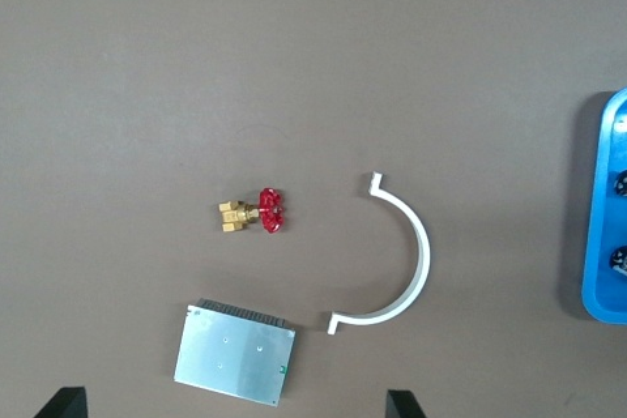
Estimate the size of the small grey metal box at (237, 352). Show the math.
Physical size ≈ 13.1 cm
Edge pixels: (182, 338), (288, 365)
Apparent size = √((288 - 182)² + (365 - 338)²) = 109 px
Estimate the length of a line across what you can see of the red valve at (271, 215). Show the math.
Physical size ≈ 5.1 cm
Edge pixels: (271, 188), (271, 233)
Apparent size = 233 - 188 = 45 px
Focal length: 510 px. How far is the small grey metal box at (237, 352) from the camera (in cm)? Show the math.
Distance from the camera = focal length · physical size / apparent size = 510 · 13.1 / 109 = 61.3 cm
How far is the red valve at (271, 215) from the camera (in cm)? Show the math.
Distance from the camera = focal length · physical size / apparent size = 510 · 5.1 / 45 = 57.8 cm
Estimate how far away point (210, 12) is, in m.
0.591
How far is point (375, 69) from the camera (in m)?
0.584
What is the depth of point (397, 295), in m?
0.615
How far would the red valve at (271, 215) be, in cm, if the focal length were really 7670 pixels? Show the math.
Distance from the camera = focal length · physical size / apparent size = 7670 · 5.1 / 45 = 869.3 cm
